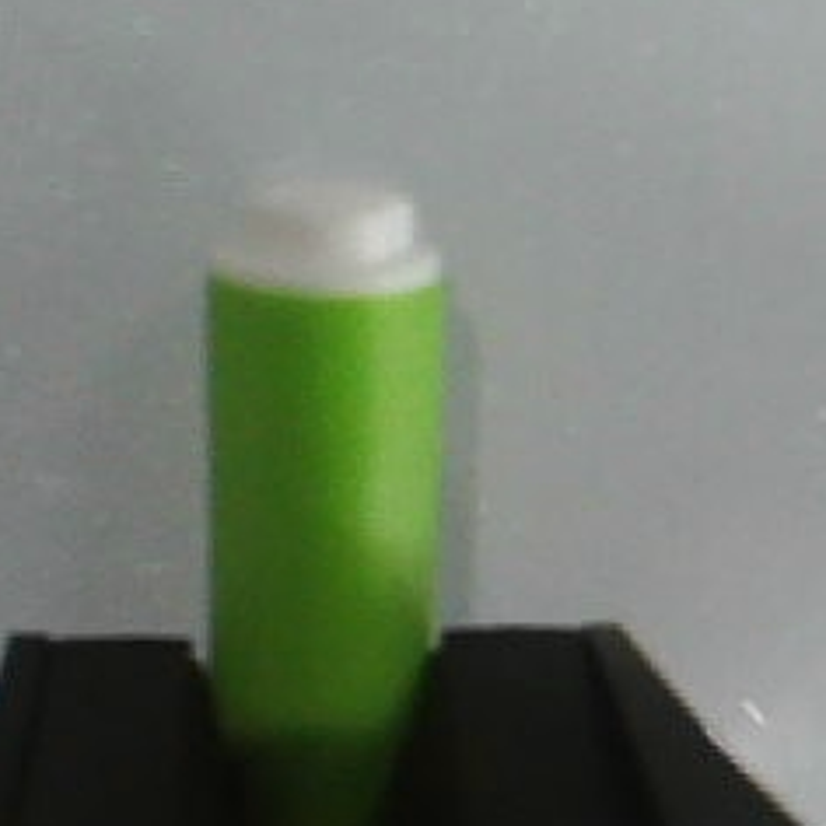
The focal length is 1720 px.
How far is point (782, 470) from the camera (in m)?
0.121
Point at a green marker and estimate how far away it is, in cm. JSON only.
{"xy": [327, 274], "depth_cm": 9.8}
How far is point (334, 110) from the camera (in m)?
0.117
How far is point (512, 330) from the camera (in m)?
0.120
